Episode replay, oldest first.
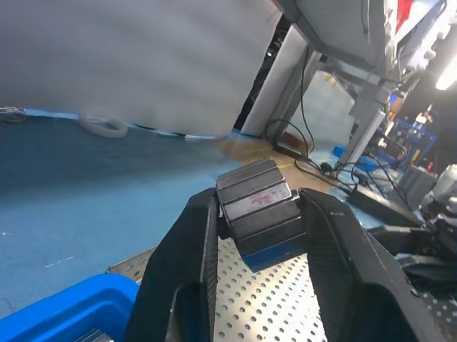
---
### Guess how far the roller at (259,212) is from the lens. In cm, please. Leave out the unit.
9.3

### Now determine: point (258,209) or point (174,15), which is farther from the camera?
point (174,15)

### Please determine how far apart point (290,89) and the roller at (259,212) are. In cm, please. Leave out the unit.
109.2

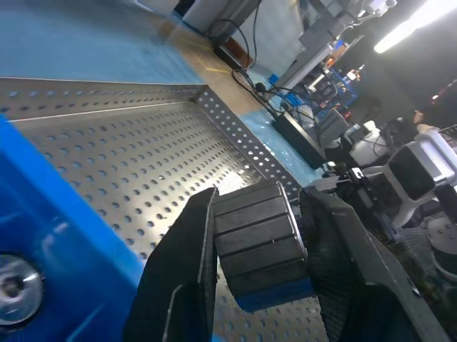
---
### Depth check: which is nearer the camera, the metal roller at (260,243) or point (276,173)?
metal roller at (260,243)

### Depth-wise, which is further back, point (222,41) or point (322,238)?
point (222,41)

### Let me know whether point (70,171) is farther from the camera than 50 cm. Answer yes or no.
no

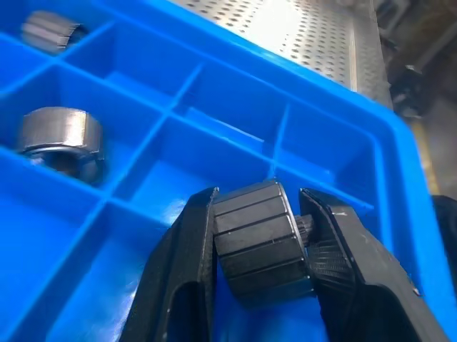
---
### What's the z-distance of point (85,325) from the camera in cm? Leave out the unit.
9.7

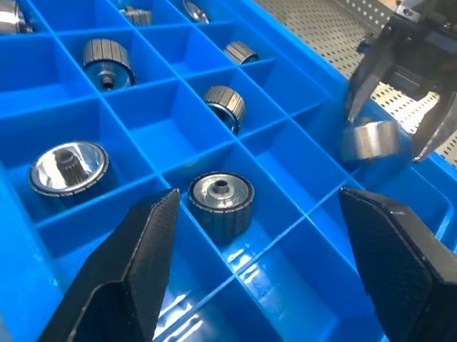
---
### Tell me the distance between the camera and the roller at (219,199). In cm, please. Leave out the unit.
14.8

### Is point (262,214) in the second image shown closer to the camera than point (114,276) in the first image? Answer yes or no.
yes

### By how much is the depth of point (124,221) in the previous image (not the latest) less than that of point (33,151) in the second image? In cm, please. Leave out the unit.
2.4

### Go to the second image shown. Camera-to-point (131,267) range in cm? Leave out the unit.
12.7

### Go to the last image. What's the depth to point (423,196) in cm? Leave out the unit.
18.9

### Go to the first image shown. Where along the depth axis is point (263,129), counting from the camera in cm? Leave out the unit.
114.0

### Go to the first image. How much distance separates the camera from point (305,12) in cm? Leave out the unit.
74.2

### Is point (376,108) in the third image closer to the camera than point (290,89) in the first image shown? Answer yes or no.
yes

